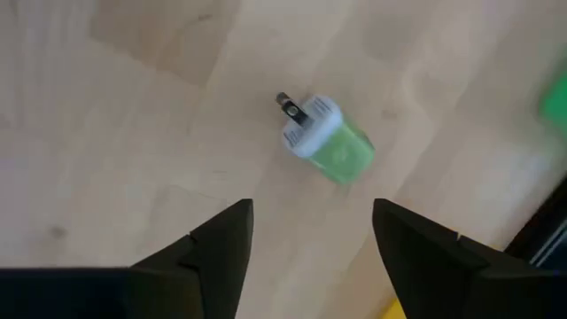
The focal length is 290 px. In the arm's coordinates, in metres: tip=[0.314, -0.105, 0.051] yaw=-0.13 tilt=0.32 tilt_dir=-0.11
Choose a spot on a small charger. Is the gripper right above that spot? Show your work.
Small charger: at (325, 139)
Spot straight below the gripper: (272, 162)
Error right in the image: about 0.017 m
Error up in the image: about 0.019 m
Image right, in the arm's axes = (cos(yaw), sin(yaw)) = (cos(-0.13), sin(-0.13)) = (0.992, -0.130)
Image up, in the arm's axes = (-sin(yaw), cos(yaw)) = (0.130, 0.992)
Move = error right * image right + error up * image up = 0.017 * (0.992, -0.130) + 0.019 * (0.130, 0.992) = (0.019, 0.017) m
New position = tip + move = (0.314, -0.105) + (0.019, 0.017) = (0.333, -0.088) m
Length of the move = sqrt(0.019^2 + 0.017^2) = 0.025 m
Lined up (within 0.02 m)? 0.025 >= 0.02, so no
